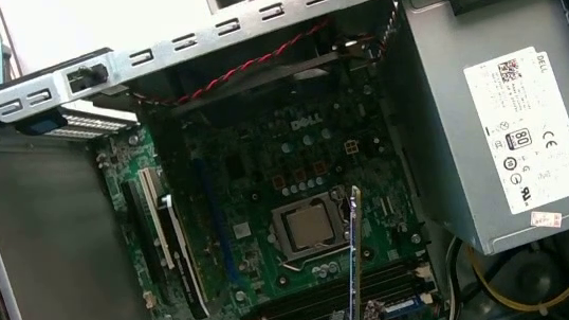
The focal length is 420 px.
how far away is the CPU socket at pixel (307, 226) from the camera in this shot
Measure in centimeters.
34.9 cm
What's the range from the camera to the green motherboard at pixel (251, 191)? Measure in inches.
13.9 in
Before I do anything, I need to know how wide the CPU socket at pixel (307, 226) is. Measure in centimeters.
5.6 cm
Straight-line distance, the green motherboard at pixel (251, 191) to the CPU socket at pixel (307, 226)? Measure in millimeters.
56 mm
